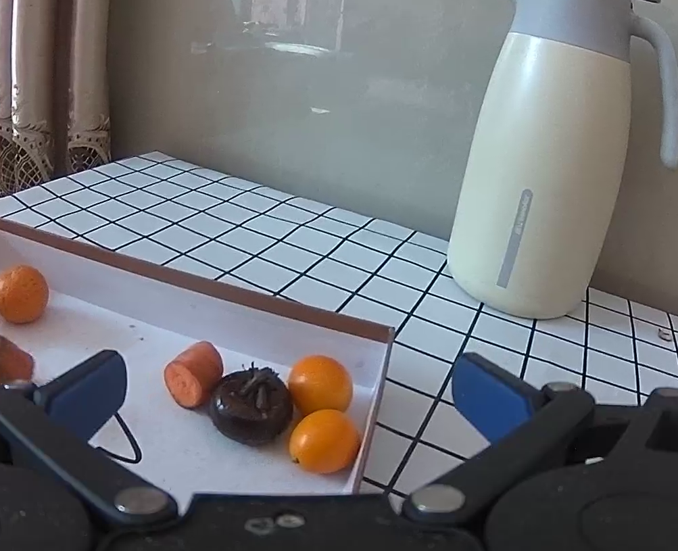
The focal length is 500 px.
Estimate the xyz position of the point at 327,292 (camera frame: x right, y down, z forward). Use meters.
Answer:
(-0.009, 0.013, 0.396)

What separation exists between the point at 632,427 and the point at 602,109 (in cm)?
31.6

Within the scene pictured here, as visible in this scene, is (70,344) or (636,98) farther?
(636,98)

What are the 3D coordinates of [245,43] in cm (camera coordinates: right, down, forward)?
(-11.0, -28.0, 55.6)

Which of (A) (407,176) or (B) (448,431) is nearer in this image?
(B) (448,431)

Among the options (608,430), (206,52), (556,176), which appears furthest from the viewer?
(206,52)

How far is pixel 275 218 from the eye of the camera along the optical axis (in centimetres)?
50.4

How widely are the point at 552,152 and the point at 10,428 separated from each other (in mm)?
358

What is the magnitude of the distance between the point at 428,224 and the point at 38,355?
1.328ft

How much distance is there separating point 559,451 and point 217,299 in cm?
24.6

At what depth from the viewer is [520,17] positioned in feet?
1.103

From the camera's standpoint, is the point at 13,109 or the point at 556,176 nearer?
the point at 556,176

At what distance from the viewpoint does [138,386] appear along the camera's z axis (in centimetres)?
26.4

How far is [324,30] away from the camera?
1.671 ft

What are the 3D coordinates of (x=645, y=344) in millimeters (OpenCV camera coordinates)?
(267, 64, 377)

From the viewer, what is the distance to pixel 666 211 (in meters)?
0.420

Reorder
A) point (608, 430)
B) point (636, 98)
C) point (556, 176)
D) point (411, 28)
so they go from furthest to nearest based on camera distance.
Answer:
point (411, 28) > point (636, 98) > point (556, 176) > point (608, 430)

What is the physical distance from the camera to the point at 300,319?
0.940ft

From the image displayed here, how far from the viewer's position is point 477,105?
47.1cm

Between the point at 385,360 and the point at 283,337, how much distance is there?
6.8cm

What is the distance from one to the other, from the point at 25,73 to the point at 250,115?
325 millimetres

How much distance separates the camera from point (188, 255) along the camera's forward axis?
0.414m

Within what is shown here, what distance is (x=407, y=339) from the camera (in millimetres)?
353
